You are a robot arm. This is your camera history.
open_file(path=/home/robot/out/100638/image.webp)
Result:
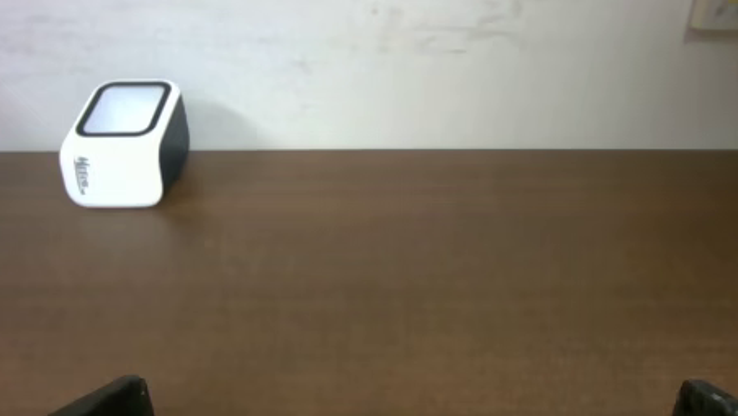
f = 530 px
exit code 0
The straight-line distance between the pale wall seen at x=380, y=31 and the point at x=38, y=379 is 437 mm.
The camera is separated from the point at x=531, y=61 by 582 mm.
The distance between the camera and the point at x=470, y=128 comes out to 622 mm.
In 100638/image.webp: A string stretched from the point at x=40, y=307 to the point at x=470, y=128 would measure 452 mm.
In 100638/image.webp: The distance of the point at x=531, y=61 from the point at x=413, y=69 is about 132 mm.
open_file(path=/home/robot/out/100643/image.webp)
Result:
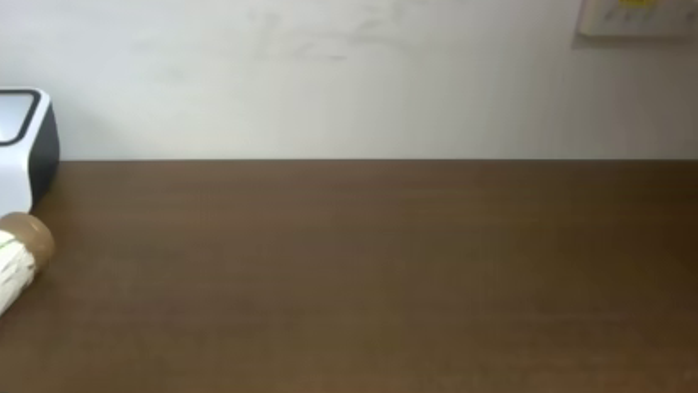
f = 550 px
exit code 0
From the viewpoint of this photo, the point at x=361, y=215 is 519 mm away.
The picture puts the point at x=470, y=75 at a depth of 624 mm.
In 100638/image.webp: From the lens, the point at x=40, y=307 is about 393 mm away.
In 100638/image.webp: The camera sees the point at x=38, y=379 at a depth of 333 mm.
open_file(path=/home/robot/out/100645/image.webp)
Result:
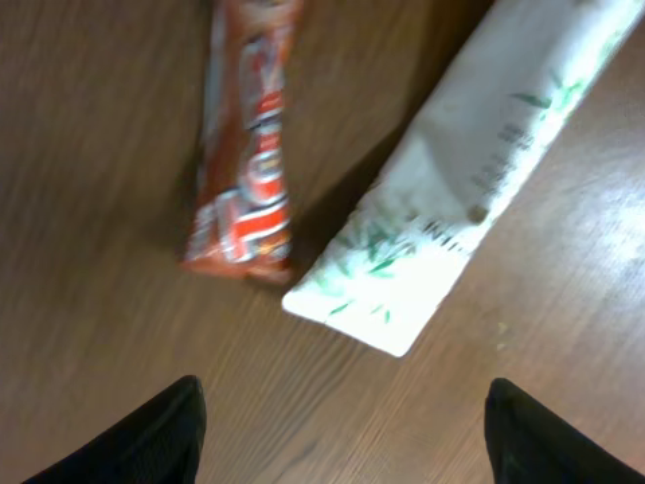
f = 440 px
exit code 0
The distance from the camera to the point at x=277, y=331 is 232 mm.
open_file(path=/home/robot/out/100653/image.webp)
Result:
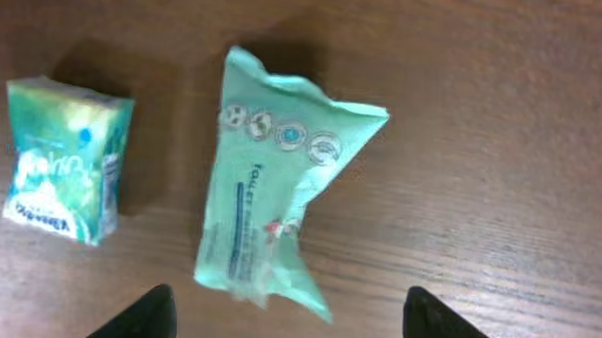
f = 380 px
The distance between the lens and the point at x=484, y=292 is 234 mm.
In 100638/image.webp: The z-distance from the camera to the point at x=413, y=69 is 593 mm.
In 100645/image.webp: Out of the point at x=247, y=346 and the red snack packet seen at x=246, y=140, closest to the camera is the red snack packet seen at x=246, y=140.
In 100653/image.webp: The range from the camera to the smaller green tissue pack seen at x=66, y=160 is 175 mm.
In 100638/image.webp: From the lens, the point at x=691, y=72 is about 577 mm away.
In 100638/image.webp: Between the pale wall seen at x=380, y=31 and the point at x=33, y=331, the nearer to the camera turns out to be the point at x=33, y=331.
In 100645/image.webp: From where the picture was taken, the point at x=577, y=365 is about 236 mm away.
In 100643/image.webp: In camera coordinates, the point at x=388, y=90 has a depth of 619 mm.
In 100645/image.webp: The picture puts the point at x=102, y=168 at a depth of 214 mm.
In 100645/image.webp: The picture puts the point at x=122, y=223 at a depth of 219 mm.
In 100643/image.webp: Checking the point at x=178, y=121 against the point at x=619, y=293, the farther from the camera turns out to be the point at x=178, y=121.
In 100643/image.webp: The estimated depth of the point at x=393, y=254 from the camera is 462 mm.
